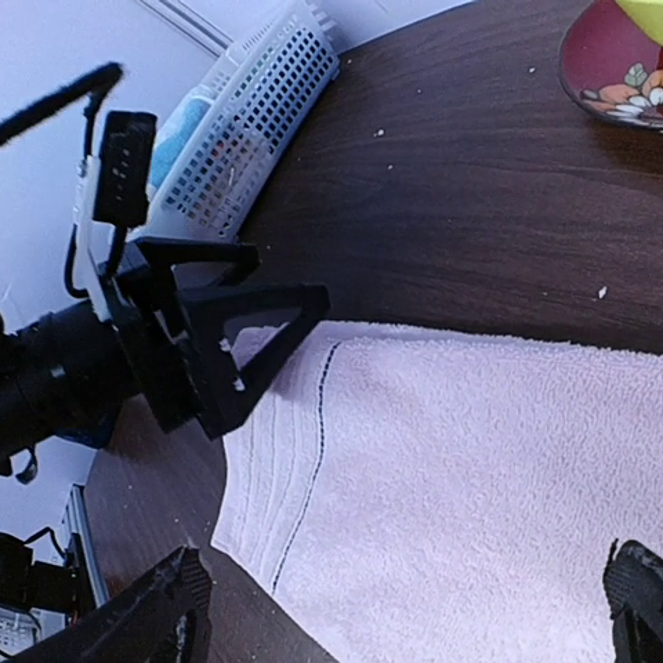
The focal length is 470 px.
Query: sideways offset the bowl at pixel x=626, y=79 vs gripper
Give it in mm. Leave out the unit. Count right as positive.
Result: 116
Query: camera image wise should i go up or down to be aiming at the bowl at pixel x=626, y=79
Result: up
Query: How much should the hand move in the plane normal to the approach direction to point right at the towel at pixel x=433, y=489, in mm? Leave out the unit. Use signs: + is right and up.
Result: 11, -49
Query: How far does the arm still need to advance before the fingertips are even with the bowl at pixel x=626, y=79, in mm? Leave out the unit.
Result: 176
